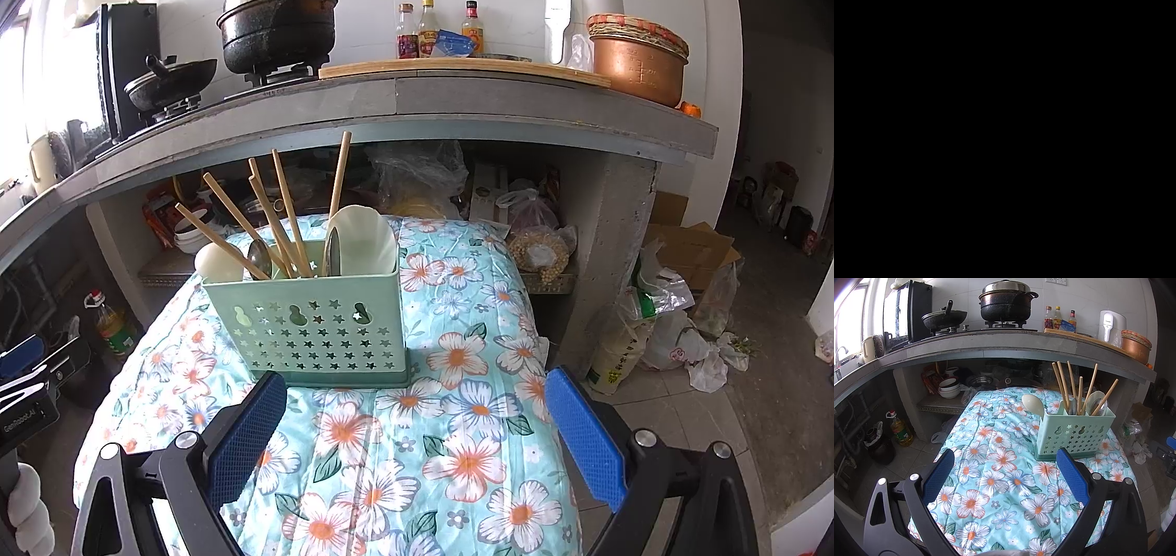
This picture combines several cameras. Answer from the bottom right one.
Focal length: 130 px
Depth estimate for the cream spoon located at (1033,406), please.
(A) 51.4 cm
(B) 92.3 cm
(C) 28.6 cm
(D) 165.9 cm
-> C
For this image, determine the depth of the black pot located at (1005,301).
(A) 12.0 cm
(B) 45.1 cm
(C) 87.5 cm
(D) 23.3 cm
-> B
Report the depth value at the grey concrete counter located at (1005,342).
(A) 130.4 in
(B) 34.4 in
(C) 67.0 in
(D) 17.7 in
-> D
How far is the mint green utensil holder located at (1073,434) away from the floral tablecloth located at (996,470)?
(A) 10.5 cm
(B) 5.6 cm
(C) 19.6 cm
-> C
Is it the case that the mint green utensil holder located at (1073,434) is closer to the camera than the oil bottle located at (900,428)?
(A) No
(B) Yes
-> B
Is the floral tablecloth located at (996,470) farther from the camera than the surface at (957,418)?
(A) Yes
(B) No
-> B
